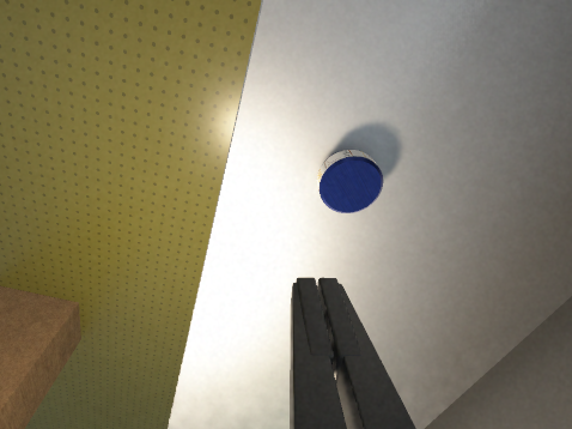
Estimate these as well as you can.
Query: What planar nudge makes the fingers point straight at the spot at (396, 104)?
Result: Right by 0.155 m / up by 0.011 m.
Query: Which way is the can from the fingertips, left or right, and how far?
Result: Right by 0.101 m.
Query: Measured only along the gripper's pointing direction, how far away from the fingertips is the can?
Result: 0.294 m.
